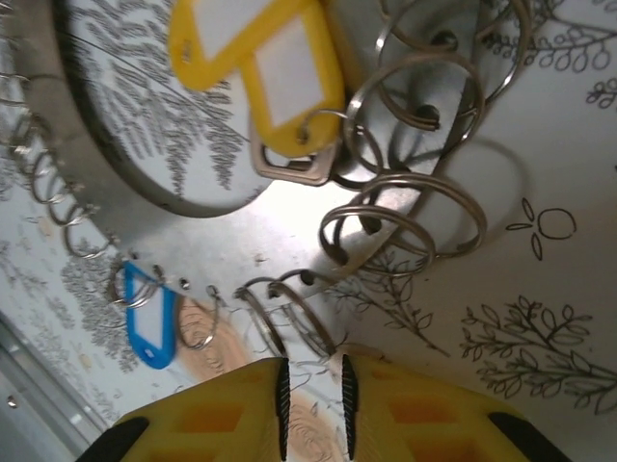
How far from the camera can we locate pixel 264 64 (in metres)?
0.073

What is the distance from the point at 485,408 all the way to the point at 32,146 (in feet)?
0.568

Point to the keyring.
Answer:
(289, 217)

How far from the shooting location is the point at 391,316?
8.7 cm

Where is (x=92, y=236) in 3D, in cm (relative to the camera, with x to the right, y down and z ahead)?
(-8.5, 0.2, 14.4)

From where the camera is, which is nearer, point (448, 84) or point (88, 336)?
point (448, 84)

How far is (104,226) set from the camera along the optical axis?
0.127 metres

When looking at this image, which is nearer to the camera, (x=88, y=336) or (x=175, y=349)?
(x=175, y=349)

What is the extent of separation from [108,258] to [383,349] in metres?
0.110

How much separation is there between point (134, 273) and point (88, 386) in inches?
4.38

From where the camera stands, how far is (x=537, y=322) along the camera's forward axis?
0.231 feet

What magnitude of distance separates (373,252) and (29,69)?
4.98 inches

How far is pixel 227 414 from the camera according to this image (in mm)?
70

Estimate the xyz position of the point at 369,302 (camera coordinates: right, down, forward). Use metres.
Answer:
(0.014, 0.017, 0.089)

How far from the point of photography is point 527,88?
6.0cm

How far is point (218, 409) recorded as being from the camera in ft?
0.230

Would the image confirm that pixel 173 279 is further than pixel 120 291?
No

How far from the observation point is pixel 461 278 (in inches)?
2.96
